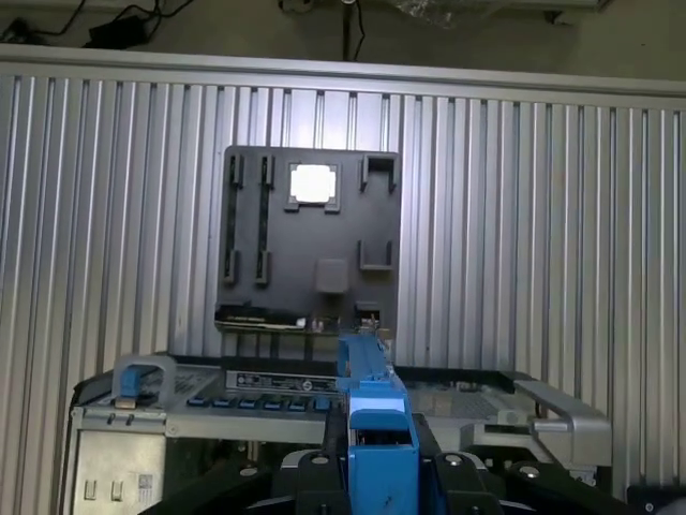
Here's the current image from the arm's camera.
Tell me the distance from the viewpoint to point (200, 411).
Answer:
Depth: 322 millimetres.
camera to point (183, 107) distance pls
Answer:
It's roughly 498 millimetres from the lens.
Depth reading at point (495, 174)?
Answer:
Roughly 501 millimetres.
Say the depth of point (112, 409).
Answer:
I'd say 315 millimetres.
How far from point (112, 409) is point (495, 174)?
Answer:
Best guess: 456 millimetres.
What is the depth value of point (389, 42)?
Answer:
Somewhere near 1364 millimetres.
In three-dimensional space, how far apart are point (389, 42) and point (200, 411)?
Answer:
Roughly 1358 millimetres in a straight line.
